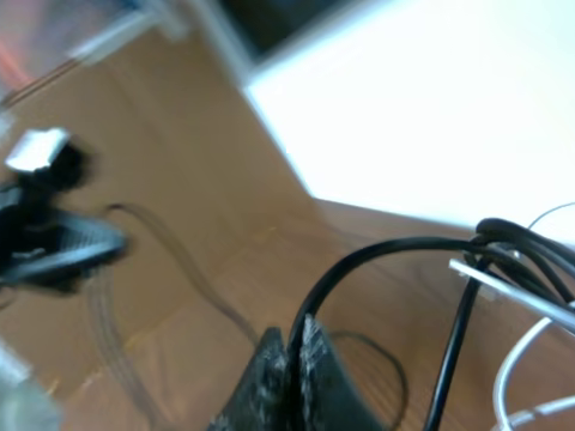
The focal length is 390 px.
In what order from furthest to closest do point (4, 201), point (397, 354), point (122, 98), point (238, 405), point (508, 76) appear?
point (122, 98)
point (397, 354)
point (508, 76)
point (4, 201)
point (238, 405)

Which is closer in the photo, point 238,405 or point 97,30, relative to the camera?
point 238,405

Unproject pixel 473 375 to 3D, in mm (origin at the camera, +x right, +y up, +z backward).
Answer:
(204, -175, -426)

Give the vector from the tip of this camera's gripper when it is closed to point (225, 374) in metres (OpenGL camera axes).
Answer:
(-0.103, -0.235, -0.564)

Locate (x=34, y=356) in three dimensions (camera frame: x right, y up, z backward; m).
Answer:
(-0.584, -0.325, -0.883)

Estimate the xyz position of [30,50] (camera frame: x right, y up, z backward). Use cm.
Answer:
(-54.0, 34.6, -80.1)

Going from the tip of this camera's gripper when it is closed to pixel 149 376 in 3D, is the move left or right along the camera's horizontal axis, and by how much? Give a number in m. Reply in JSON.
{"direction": "left", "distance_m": 0.278}

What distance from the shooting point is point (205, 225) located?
39.50 inches

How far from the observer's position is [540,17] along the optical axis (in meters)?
0.351

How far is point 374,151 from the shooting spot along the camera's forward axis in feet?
2.372

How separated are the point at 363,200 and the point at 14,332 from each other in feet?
2.754

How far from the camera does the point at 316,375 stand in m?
0.070

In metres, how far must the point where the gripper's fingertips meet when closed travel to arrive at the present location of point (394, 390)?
0.426

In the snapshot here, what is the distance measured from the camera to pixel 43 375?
0.895 m

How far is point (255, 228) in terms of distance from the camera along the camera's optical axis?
105.9 centimetres

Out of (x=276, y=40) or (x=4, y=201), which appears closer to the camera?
(x=4, y=201)

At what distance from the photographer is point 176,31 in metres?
0.907

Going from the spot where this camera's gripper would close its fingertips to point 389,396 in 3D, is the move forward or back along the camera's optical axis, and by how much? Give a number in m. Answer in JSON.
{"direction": "forward", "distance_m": 0.364}

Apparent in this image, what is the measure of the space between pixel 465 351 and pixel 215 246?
69.6cm

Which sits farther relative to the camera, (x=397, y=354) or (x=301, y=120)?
(x=301, y=120)

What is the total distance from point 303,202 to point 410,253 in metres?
0.461

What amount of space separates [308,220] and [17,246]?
767mm

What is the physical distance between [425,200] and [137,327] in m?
0.748

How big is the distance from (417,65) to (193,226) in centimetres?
67.3

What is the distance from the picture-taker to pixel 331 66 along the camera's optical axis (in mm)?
671

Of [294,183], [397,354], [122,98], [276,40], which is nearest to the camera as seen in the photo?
[397,354]

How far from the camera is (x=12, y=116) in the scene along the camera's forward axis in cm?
79.7
